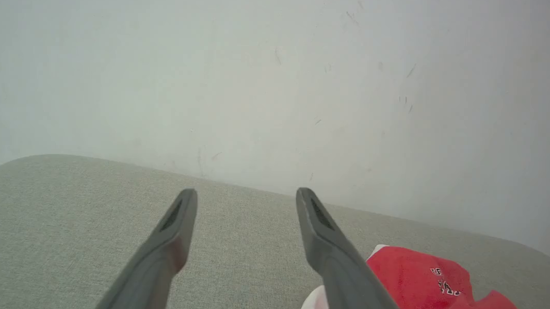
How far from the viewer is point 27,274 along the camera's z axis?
19.4 cm

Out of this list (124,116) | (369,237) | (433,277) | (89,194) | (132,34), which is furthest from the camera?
(124,116)

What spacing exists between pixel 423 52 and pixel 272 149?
1.153 ft

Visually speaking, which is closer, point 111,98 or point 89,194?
point 89,194

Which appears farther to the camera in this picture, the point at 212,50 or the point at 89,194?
the point at 212,50

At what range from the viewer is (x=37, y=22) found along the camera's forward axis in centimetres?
43.2

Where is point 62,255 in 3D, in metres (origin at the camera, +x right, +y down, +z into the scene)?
(-0.202, 0.096, 0.220)

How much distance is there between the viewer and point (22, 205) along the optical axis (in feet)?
0.880

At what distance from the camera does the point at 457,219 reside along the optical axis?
0.680 meters

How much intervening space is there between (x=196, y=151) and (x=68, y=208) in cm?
30.1

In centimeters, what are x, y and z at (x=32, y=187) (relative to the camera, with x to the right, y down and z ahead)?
(-32.1, 4.4, 30.3)

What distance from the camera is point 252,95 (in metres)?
0.521

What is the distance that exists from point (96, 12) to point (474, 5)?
692 millimetres

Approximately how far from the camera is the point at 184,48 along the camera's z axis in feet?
1.561

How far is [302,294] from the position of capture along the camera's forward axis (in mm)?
251

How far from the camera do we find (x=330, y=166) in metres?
0.599

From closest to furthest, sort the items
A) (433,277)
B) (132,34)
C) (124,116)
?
(433,277), (132,34), (124,116)

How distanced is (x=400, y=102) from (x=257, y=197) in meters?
0.360

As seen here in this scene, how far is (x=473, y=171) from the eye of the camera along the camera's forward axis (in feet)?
2.041

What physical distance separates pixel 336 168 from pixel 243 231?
342 millimetres

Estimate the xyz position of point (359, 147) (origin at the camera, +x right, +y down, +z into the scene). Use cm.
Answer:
(18.7, -1.6, 58.2)

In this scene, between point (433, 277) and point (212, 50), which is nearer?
point (433, 277)

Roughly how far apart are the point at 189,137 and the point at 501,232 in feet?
2.808
